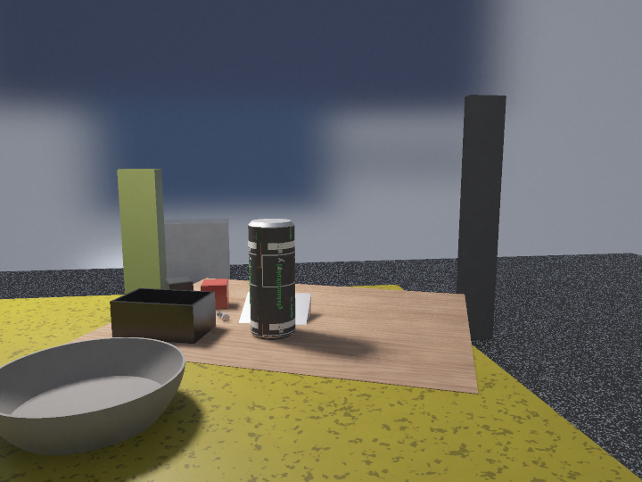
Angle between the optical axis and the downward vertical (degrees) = 81
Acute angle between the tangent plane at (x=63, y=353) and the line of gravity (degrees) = 13
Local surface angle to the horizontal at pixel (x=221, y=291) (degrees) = 90
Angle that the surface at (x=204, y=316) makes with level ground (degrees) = 90
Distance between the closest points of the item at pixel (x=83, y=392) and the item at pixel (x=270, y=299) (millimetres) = 126
